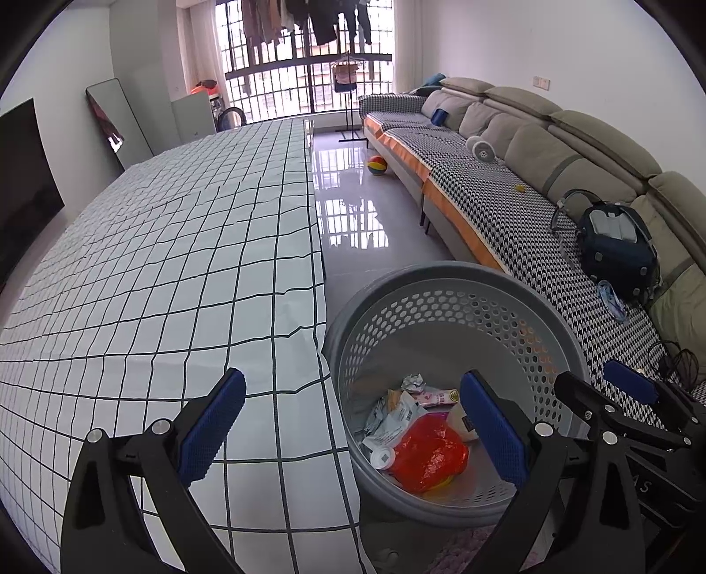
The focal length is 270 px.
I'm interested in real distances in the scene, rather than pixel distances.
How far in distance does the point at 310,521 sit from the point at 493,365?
0.987 feet

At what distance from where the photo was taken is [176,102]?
1.41 meters

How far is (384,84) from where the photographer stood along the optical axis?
2.97m

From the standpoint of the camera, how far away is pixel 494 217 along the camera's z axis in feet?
2.66

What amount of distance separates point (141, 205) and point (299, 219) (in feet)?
1.36

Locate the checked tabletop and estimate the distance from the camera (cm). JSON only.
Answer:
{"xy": [176, 274], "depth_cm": 26.0}

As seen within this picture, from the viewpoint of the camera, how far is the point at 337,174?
2.16 metres

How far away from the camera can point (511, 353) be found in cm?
29.9

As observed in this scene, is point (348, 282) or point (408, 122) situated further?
point (408, 122)

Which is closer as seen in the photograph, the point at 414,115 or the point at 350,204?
the point at 350,204

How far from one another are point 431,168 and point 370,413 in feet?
3.75

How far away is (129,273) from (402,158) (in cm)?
152.0

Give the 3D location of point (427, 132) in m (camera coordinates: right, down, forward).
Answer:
(0.535, -1.184, 1.652)

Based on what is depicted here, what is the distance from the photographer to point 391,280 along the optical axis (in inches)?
10.72

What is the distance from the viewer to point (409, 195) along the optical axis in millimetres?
1855

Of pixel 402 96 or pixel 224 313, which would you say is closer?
pixel 224 313

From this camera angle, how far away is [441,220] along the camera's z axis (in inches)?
46.99

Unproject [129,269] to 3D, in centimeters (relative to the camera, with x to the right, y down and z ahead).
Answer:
(-30.9, -3.6, 27.5)
